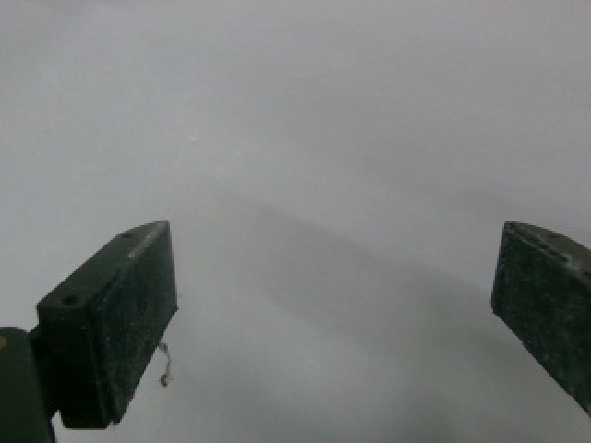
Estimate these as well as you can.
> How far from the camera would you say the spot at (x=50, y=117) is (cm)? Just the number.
15.7
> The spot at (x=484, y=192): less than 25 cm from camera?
Yes.
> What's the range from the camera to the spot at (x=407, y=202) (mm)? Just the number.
127
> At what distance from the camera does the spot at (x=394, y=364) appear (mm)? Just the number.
112
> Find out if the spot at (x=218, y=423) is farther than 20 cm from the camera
No.
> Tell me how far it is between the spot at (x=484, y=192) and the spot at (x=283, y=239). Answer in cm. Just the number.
6.5
